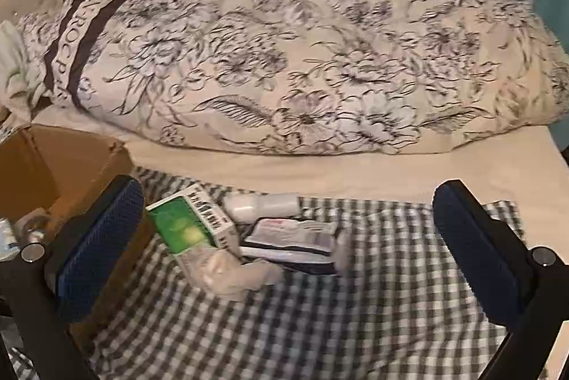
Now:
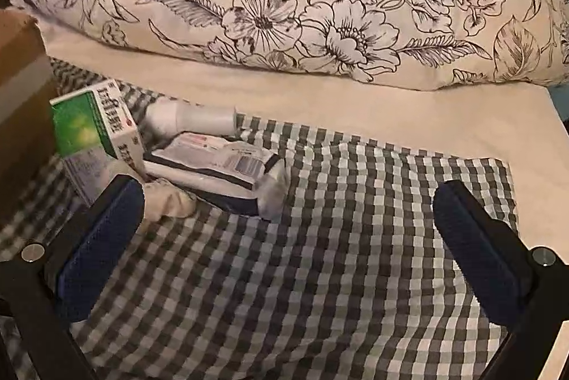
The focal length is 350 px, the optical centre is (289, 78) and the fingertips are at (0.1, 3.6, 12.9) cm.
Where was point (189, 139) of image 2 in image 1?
[268, 224]
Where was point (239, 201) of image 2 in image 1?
[320, 265]
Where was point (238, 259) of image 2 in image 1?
[322, 307]
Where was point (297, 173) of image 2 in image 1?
[355, 238]
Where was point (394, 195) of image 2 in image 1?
[430, 242]
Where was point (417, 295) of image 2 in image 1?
[456, 311]
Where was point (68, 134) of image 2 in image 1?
[174, 236]
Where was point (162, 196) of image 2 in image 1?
[260, 271]
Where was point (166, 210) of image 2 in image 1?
[264, 281]
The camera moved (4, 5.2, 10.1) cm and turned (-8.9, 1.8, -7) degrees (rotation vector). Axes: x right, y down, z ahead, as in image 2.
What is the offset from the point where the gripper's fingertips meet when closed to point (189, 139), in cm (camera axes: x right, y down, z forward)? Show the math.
In image 1: (268, 224)
Lens distortion: small
With the camera's turn undone = (268, 224) rotated by (8.9, -1.8, 7) degrees = (245, 160)
Disparity in x = 245 − 189 = 56 px
Pixels from centre = 245 − 289 = -44 px
Depth = (focal length × move right − pixels from centre × move ahead) / disparity = (350 × 4 − (-44) × 10.1) / 56 = (1400 − (-444.4)) / 56 = 1844.4 / 56 = 32.9 cm
Right of the camera ≈ -9.8 cm
Down from the camera ≈ 6.0 cm
Offset = (right, down, depth) − fingertips = (-9.8, 6.0, 32.9) − (0.1, 3.6, 12.9) = (-9.9, 2.4, 20.0) cm
Would the fingertips close on that exact spot? no
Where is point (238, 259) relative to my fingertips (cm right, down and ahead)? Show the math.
In image 1: (322, 307)
Lens distortion: too large to triangulate
Depth ≈ 26.2 cm
Right of the camera ≈ -4.3 cm
Down from the camera ≈ 15.1 cm
Offset = (right, down, depth) − fingertips = (-4.3, 15.1, 26.2) − (0.1, 3.6, 12.9) = (-4.4, 11.5, 13.3) cm
Would the fingertips close on that exact spot? no
